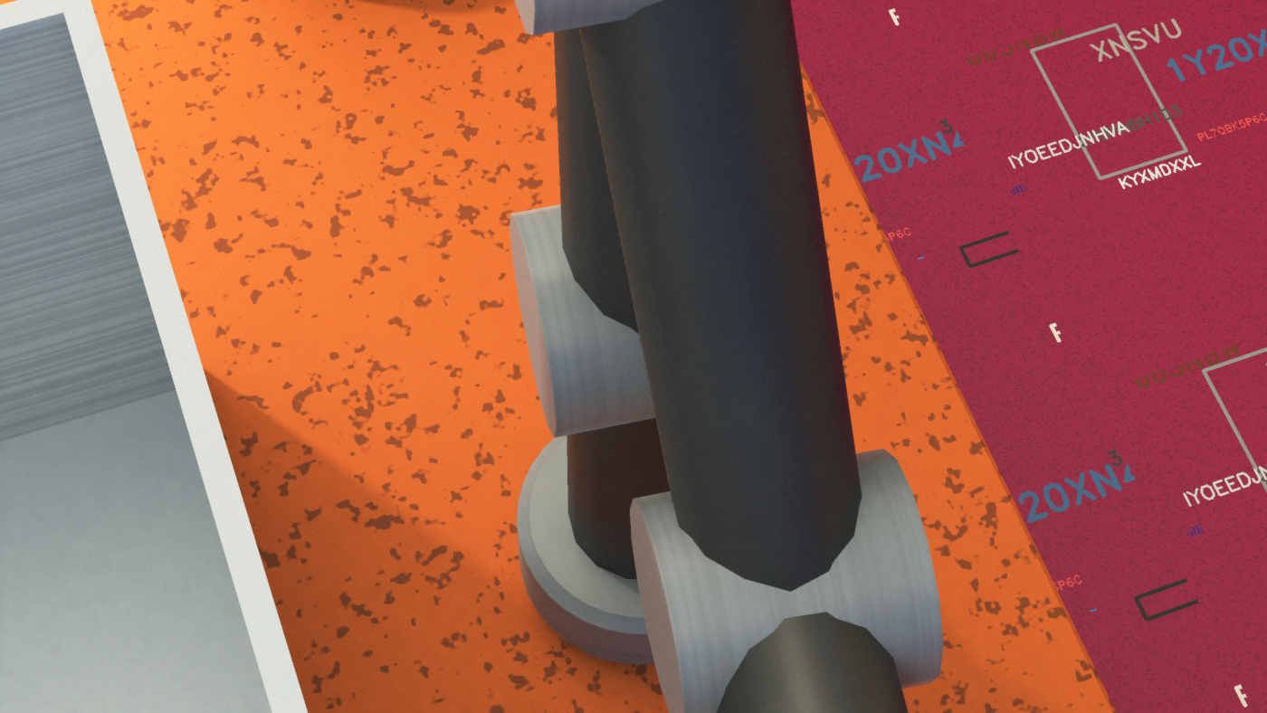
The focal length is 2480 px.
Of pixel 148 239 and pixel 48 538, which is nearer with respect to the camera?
pixel 148 239

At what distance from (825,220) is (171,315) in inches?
12.93

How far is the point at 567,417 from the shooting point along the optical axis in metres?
0.643

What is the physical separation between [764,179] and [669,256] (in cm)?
2.8

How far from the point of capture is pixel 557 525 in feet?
2.567

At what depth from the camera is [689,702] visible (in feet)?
1.970

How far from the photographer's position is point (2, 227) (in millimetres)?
721

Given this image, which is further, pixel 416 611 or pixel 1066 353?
pixel 1066 353

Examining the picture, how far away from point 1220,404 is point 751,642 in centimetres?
100.8

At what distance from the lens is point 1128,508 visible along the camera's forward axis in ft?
4.958

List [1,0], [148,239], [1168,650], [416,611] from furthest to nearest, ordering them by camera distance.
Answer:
[1168,650] → [1,0] → [416,611] → [148,239]

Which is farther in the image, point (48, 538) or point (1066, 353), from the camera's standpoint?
point (1066, 353)

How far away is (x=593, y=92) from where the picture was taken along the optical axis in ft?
1.766

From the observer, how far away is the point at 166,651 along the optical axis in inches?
31.28

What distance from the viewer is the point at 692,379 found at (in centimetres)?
56.6

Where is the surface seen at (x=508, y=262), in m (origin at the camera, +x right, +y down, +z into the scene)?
(-0.044, -0.033, 0.866)

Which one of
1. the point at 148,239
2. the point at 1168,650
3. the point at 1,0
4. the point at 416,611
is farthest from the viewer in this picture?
the point at 1168,650

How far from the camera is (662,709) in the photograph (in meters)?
0.791

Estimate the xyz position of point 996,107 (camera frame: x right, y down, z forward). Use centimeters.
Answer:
(24.1, -16.6, 164.5)

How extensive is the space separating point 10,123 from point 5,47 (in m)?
0.034

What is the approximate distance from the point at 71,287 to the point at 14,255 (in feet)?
0.096

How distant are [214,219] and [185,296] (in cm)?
3.2

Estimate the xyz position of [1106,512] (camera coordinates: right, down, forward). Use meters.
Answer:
(0.288, 0.095, 1.510)
